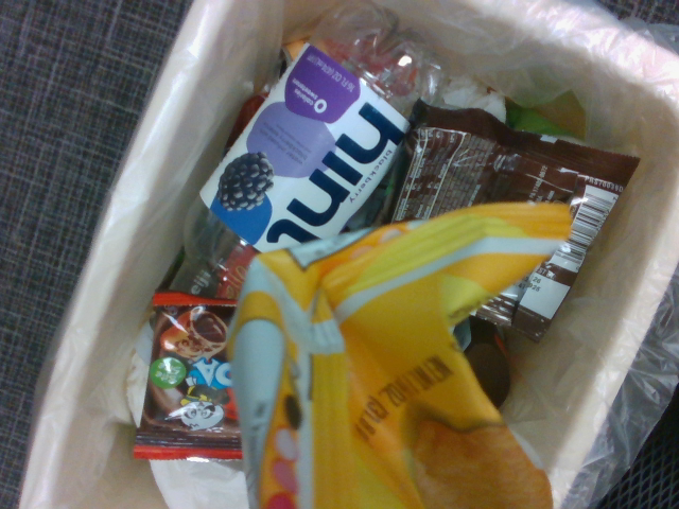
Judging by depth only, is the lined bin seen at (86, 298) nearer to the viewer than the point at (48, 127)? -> Yes.
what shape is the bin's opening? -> a rectangle with rounded corners
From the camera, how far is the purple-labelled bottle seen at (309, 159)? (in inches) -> Roughly 9.6in.
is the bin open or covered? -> it's open, with the trash inside showing.
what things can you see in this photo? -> a lined bin, a plastic bottle, a yellow packet and brown and red wrappers
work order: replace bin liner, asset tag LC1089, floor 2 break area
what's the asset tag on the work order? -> LC1089
